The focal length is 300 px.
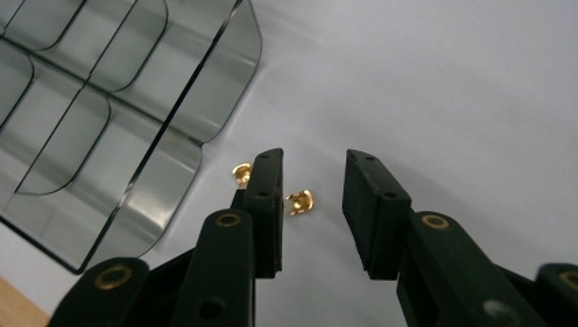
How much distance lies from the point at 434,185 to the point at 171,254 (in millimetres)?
129

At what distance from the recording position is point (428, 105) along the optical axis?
0.142 metres

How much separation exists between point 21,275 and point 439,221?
0.198m

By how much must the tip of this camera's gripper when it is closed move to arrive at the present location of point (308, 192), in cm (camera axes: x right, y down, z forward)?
(0.1, 0.7, 2.7)

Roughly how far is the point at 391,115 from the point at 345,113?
0.073 ft

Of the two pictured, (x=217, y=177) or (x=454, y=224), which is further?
(x=217, y=177)

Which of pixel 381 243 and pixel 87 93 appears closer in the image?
pixel 381 243

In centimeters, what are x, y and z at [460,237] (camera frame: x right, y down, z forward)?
(3.7, 1.6, 6.3)

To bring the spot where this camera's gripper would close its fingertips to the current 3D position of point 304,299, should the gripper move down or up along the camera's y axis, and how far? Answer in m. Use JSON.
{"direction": "down", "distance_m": 0.055}

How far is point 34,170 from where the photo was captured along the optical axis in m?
0.160

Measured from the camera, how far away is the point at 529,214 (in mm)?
128

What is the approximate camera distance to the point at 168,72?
16.1cm

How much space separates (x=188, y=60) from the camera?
0.161 metres

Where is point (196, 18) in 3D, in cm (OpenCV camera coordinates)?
(-5.1, -8.1, 16.5)

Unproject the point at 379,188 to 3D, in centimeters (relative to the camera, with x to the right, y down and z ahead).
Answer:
(2.4, 0.7, 7.7)

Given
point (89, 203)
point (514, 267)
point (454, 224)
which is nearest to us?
point (454, 224)

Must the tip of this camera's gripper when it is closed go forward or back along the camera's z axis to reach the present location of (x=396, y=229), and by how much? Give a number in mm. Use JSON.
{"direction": "back", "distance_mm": 38}

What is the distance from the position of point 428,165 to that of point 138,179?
123 millimetres

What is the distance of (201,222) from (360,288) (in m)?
0.081

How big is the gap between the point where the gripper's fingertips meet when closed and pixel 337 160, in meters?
0.035

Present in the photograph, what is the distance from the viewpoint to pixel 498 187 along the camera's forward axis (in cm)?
13.2

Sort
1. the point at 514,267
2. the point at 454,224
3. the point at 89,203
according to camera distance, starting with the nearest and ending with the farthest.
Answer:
the point at 454,224 < the point at 514,267 < the point at 89,203

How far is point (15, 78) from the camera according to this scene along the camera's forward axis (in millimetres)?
170

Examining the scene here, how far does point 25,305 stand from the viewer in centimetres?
17.1

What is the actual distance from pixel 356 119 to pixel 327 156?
0.076 ft

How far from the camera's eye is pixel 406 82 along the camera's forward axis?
0.476ft

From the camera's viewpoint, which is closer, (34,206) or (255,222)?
(255,222)
